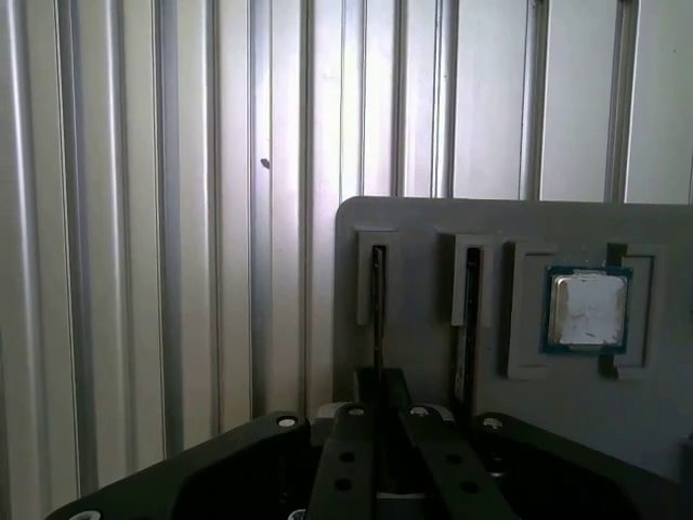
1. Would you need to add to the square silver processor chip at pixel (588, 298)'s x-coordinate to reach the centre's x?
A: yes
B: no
B
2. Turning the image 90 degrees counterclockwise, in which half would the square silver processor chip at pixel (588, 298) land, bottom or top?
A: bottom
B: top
B
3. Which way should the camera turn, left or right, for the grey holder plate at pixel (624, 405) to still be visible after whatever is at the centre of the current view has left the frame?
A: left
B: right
B
